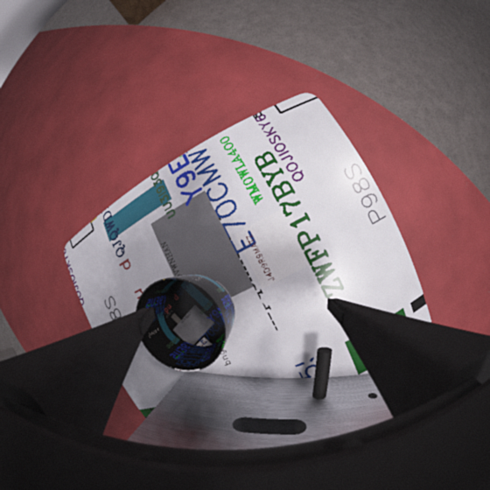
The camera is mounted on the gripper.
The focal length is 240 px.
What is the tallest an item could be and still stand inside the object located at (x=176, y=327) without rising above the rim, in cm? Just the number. 4
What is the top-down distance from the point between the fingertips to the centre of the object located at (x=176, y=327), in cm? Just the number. 6
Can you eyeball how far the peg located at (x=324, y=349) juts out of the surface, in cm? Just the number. 4
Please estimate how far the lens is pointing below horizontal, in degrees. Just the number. 81
